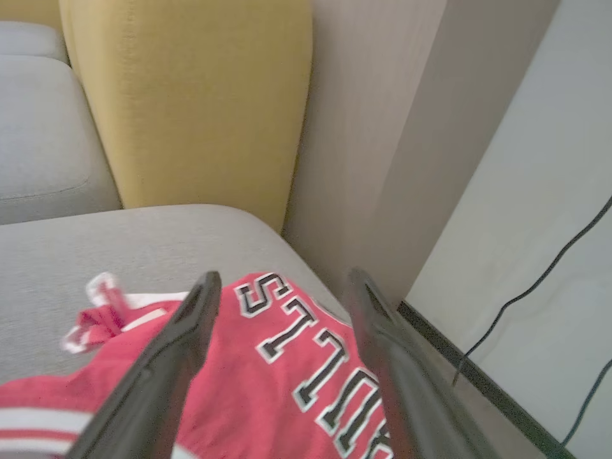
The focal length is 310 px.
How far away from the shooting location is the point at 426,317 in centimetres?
87.1

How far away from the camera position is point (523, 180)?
675 millimetres

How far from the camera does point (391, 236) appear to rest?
65.3 cm

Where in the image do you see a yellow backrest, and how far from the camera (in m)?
[190, 95], 0.432 m

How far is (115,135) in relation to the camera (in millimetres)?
447

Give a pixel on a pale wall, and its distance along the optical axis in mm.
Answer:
[572, 160], 587 mm

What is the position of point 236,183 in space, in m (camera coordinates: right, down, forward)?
(-0.121, -0.079, 0.546)

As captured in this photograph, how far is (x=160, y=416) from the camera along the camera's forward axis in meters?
0.061

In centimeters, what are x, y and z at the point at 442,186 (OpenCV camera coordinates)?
(27.7, -8.7, 67.7)

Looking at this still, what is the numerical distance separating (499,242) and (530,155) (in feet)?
0.603

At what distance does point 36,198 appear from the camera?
434mm

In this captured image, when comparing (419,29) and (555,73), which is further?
(555,73)

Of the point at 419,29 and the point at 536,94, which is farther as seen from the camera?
the point at 536,94

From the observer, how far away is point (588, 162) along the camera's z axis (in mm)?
568

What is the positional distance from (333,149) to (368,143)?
0.076 meters

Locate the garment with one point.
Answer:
[229, 414]

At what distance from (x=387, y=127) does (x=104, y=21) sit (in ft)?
1.318

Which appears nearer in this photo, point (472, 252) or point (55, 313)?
point (55, 313)

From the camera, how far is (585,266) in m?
0.592
